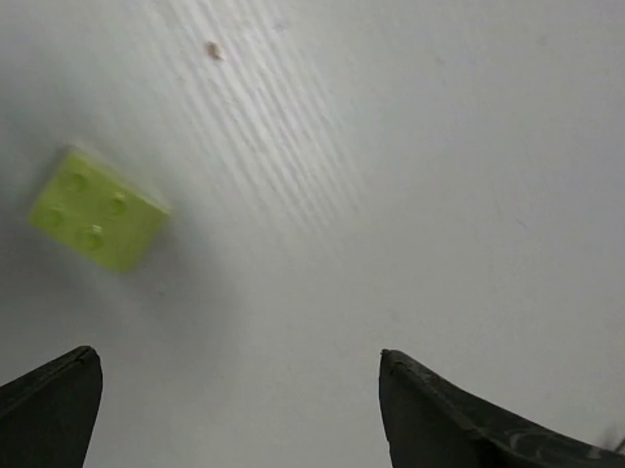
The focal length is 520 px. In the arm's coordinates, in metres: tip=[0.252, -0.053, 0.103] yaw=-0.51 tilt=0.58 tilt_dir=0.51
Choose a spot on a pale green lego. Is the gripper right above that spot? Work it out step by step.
Pale green lego: at (86, 208)
Spot straight below the gripper: (178, 261)
Error right in the picture: about -0.037 m
Error up in the picture: about 0.031 m
Picture right, in the arm's axes = (cos(yaw), sin(yaw)) = (cos(-0.51), sin(-0.51)) = (0.873, -0.488)
Picture up, in the arm's axes = (-sin(yaw), cos(yaw)) = (0.488, 0.873)
Move = error right * picture right + error up * picture up = -0.037 * (0.873, -0.488) + 0.031 * (0.488, 0.873) = (-0.017, 0.045) m
Goal = tip + move = (0.252, -0.053) + (-0.017, 0.045) = (0.235, -0.008) m
Distance to move = sqrt((-0.017)^2 + 0.045^2) = 0.048 m
Lined up (within 0.02 m)? 0.048 >= 0.02, so no
